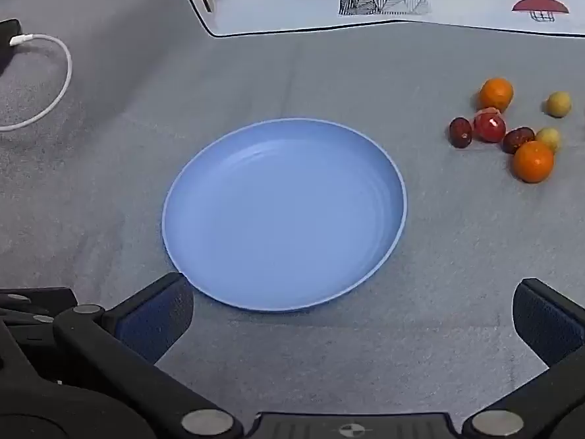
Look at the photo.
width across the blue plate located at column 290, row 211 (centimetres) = 20.0
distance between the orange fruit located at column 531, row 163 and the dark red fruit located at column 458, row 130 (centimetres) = 7.9
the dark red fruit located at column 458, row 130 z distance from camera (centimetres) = 45.9
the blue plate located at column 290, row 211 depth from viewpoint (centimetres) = 40.9
